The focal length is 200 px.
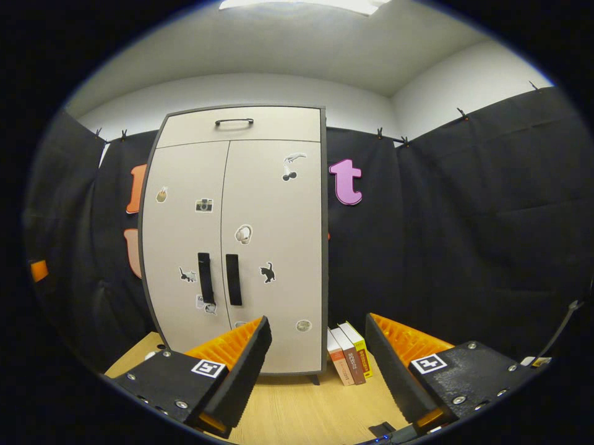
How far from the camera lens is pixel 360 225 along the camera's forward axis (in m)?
1.110

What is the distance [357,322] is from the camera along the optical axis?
1.041m

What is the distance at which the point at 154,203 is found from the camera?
49.8 centimetres

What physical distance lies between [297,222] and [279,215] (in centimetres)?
5.4

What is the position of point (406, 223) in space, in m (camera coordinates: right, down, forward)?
(0.713, 0.003, 1.154)

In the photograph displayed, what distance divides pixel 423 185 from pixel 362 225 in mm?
501

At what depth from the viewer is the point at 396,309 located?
1.096m

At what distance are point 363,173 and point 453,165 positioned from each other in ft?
1.852

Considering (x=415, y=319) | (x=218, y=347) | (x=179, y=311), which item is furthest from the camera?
(x=415, y=319)

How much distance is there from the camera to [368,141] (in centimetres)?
119.9

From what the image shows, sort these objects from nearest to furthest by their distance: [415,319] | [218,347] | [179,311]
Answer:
1. [218,347]
2. [179,311]
3. [415,319]

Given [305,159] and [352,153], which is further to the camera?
[352,153]

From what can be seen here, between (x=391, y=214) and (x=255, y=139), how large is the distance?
3.185 feet

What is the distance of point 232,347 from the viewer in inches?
4.07

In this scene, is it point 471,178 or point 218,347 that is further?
point 471,178

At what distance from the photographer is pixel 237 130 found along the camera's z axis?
1.797 ft

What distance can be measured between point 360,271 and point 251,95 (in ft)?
6.810

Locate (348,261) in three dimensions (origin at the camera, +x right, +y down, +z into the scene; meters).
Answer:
(0.293, 0.254, 1.077)

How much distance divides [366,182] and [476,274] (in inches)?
34.59

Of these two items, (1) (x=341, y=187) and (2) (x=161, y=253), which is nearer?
(2) (x=161, y=253)

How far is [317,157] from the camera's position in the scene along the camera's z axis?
1.798 feet

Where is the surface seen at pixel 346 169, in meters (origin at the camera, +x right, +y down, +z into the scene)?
(0.293, -0.370, 1.132)

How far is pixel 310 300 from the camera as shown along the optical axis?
0.513 meters
